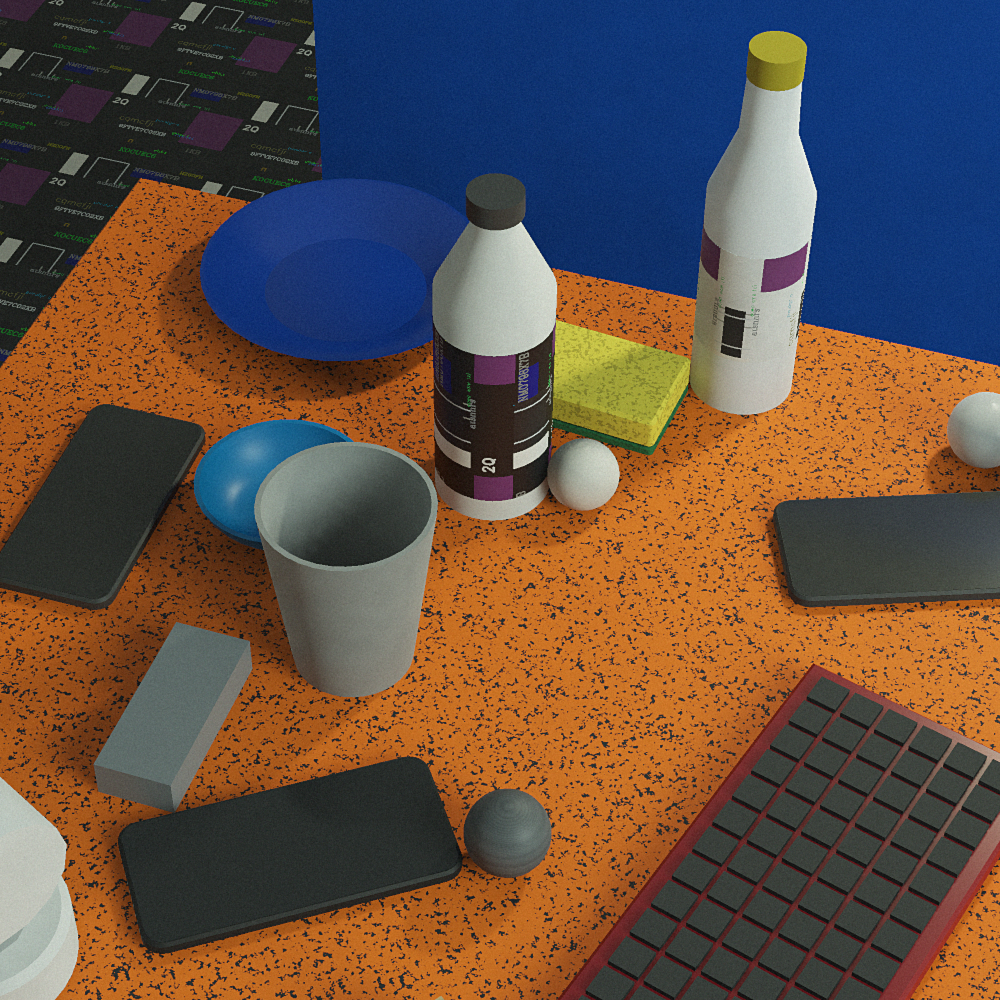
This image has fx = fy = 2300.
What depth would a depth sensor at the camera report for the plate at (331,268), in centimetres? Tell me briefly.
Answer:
Approximately 142 centimetres.
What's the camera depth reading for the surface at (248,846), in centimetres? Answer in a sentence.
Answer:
The depth is 110 centimetres.
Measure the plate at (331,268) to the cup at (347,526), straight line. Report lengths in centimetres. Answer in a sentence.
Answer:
That's roughly 28 centimetres.
